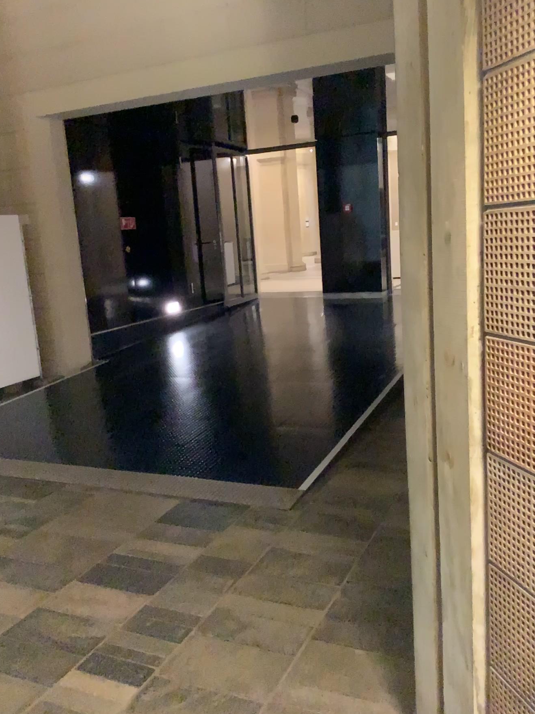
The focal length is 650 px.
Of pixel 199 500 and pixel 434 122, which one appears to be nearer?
pixel 434 122

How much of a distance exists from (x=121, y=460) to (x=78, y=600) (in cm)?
213

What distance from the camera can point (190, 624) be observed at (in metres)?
2.65

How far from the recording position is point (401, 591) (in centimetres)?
278

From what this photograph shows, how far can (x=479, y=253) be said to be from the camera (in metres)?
1.30

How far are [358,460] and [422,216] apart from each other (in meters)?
3.10

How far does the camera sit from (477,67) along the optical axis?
1.24 m

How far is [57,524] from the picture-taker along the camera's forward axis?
12.2ft

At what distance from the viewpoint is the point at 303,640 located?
2.50 metres

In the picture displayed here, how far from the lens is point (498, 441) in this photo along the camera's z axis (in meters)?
1.32

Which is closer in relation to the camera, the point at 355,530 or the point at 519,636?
the point at 519,636

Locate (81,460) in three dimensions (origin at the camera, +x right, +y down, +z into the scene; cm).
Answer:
(-140, 78, 493)

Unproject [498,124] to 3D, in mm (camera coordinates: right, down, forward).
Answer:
(431, -432, 1197)

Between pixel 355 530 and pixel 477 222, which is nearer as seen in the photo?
pixel 477 222

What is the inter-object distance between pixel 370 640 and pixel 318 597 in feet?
1.18

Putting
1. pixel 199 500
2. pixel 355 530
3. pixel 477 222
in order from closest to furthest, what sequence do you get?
pixel 477 222
pixel 355 530
pixel 199 500

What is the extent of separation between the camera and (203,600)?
2821 mm

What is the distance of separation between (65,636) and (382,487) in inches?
79.2

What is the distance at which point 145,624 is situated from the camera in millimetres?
2678

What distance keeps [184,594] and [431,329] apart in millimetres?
1906

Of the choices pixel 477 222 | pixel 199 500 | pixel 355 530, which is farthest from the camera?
pixel 199 500

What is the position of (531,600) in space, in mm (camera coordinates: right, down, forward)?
(518, 476, 1272)

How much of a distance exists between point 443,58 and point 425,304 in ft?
1.76
